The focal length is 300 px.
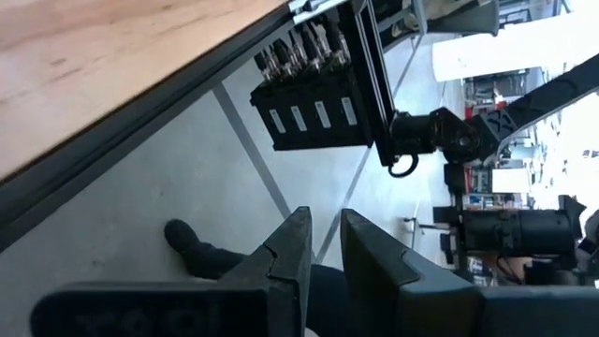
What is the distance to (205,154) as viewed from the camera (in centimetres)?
125.0

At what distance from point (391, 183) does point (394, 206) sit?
0.273 meters

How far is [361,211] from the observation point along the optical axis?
8.669 ft

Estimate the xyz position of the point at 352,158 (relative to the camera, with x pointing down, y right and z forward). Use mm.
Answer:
(-100, 413, 2479)

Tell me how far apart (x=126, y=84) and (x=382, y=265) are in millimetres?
160

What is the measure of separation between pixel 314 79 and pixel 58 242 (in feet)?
2.856

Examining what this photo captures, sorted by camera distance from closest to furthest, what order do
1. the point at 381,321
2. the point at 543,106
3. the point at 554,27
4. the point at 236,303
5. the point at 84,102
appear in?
the point at 236,303, the point at 381,321, the point at 84,102, the point at 543,106, the point at 554,27

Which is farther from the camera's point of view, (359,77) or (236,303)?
(359,77)

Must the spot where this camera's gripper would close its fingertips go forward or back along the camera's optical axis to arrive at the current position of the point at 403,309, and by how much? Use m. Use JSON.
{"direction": "back", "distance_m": 0.054}

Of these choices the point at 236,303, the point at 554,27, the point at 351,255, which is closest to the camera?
the point at 236,303

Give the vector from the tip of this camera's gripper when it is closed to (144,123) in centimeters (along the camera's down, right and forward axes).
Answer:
(-4.6, -9.8, 5.9)

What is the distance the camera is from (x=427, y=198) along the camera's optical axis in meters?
4.655

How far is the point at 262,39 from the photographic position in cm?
25.5

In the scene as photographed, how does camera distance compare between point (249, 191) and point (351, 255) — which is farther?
point (249, 191)

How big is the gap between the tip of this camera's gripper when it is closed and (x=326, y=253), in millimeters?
2071

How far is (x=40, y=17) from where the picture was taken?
0.425ft

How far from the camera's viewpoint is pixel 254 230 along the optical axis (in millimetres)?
1491

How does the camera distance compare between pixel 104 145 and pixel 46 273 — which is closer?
pixel 104 145

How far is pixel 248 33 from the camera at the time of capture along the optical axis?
9.48 inches

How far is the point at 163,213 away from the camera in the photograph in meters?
1.094

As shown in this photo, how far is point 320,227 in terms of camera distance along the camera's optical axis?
203.8 centimetres

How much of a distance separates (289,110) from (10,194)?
0.390 meters

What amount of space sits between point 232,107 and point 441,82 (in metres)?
5.102

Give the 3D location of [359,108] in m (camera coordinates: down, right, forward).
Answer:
(-0.089, 0.083, 0.431)

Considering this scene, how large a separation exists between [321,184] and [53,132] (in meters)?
1.940

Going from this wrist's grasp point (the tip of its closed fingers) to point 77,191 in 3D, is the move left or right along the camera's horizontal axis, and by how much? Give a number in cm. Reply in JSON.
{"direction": "left", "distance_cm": 11.4}

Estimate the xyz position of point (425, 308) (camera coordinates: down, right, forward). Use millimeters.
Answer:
(22, 20, 48)
